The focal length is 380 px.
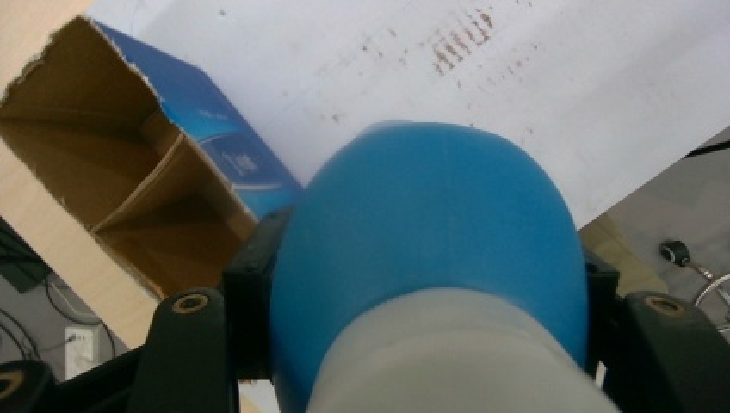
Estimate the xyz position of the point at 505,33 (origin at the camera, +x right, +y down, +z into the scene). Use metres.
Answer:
(0.142, -0.176, 0.375)

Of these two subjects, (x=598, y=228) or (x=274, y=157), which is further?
(x=598, y=228)

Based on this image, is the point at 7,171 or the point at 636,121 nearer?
the point at 636,121

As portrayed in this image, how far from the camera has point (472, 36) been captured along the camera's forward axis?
377 mm

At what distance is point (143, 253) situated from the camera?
0.916ft

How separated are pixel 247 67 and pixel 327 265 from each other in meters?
0.38

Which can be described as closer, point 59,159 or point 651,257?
point 59,159

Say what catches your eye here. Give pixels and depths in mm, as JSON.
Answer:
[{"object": "bottle", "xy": [431, 233], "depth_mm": 69}, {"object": "box", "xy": [129, 172], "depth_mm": 340}]

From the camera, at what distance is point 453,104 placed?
0.39 m

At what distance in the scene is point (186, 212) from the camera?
1.207 ft

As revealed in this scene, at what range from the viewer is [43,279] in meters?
1.16

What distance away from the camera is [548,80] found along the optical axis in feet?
1.25

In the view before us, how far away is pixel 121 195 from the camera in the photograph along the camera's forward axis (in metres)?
0.31

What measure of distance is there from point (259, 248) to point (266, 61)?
1.162ft

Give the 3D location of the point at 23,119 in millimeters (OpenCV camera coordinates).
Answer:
(-251, -65, 272)

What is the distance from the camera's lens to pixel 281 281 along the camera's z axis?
0.08 meters

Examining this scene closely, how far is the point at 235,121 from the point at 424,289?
343 mm

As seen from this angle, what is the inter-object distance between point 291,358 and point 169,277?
253 millimetres
